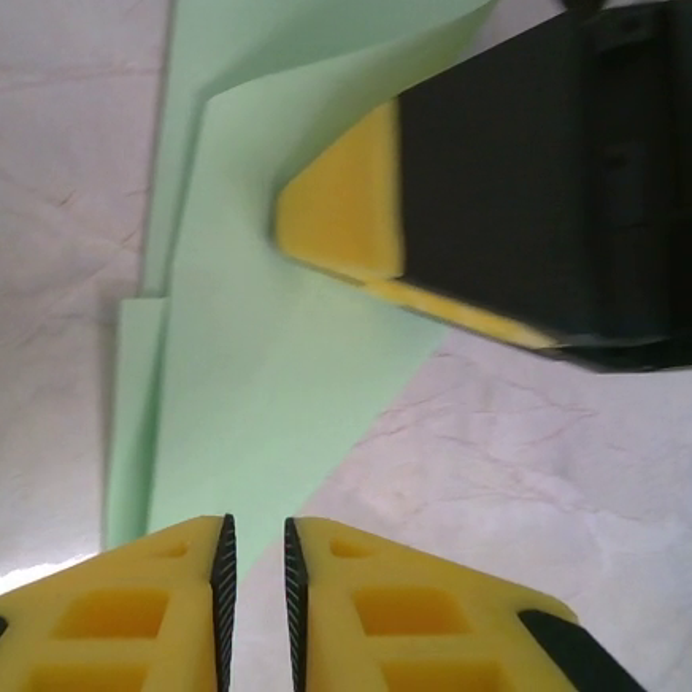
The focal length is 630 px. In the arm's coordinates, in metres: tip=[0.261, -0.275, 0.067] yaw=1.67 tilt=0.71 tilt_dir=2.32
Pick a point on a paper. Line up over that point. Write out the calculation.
Paper: pixel (283, 362)
Going straight down, the gripper lands at: (125, 467)
Offset right in the image ≈ 0.041 m
Offset up in the image ≈ 0.019 m
Image right, in the arm's axes = (cos(yaw), sin(yaw)) = (cos(1.67), sin(1.67)) = (-0.099, 0.995)
Image up, in the arm's axes = (-sin(yaw), cos(yaw)) = (-0.995, -0.099)
Move = offset right × image right + offset up × image up = 0.041 × (-0.099, 0.995) + 0.019 × (-0.995, -0.099) = (-0.023, 0.039) m
New position = tip + move = (0.261, -0.275) + (-0.023, 0.039) = (0.238, -0.236) m
Distance to move = √((-0.023)² + 0.039²) = 0.045 m
Lined up to begin with (within 0.02 m)? 0.045 ≥ 0.02, so no
